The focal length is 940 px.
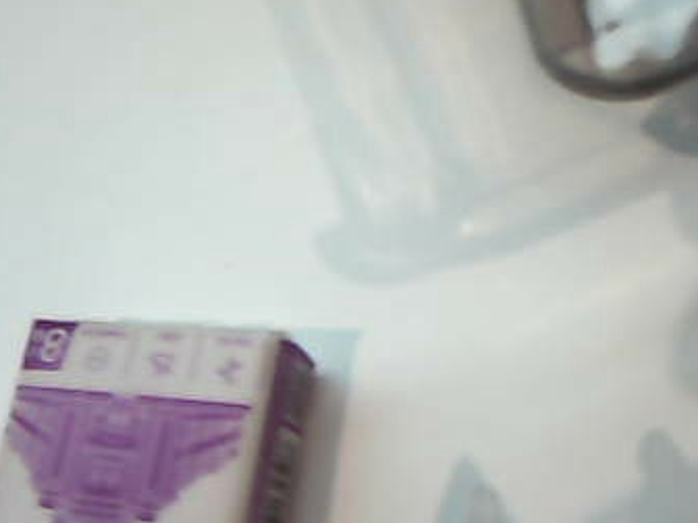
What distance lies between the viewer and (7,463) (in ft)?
0.57

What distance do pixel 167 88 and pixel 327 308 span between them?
0.245ft

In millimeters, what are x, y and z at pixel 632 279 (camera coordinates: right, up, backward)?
(55, -3, -180)

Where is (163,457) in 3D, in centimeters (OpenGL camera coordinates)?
(-3.2, -3.3, -16.5)

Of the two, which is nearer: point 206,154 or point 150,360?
point 150,360

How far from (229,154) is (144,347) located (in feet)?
0.20

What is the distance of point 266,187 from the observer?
21.3 cm

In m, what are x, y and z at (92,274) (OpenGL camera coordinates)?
(-0.059, -0.003, -0.220)

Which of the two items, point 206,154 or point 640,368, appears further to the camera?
point 206,154

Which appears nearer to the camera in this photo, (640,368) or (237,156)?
(640,368)

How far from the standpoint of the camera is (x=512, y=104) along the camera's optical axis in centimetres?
20.1

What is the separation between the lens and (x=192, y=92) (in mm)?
230

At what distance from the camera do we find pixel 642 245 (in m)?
0.18

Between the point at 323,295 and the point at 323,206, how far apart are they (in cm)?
2.1

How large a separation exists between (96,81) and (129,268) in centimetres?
5.4

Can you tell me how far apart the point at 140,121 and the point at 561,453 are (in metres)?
0.13

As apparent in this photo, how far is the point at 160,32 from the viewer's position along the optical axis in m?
0.24

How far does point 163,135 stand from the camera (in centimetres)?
22.8

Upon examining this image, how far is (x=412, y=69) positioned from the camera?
0.696ft

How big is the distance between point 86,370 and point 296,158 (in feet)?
0.22

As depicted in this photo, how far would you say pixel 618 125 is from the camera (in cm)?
19.1
